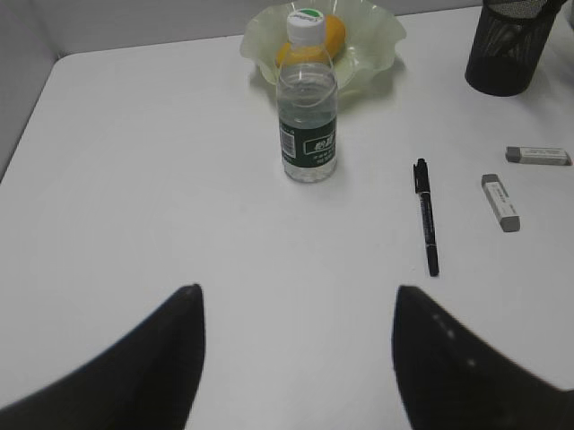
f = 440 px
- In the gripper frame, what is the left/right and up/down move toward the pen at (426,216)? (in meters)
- Move 0.130 meters to the right and 0.094 meters down.
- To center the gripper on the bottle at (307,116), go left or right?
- Right for the bottle at (307,116).
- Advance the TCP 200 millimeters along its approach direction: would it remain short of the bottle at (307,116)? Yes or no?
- yes
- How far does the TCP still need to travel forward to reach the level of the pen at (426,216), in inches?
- Roughly 11.6 inches.
